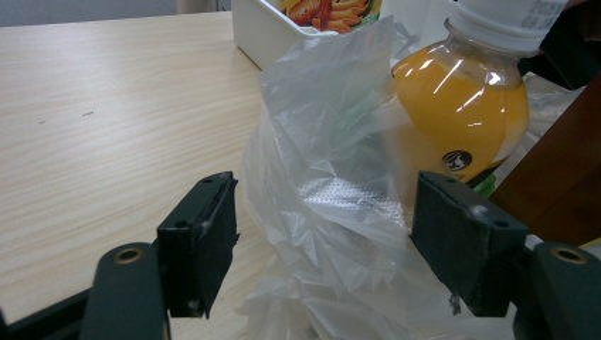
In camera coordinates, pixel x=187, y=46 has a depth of 15.2 inches.
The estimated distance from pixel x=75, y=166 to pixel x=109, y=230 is 2.7 inches.
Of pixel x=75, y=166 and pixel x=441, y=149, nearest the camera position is pixel x=441, y=149.
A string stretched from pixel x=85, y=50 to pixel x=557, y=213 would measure 17.9 inches.
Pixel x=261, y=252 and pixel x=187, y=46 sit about 11.9 inches from each other.
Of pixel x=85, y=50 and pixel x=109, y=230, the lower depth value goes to pixel x=109, y=230.
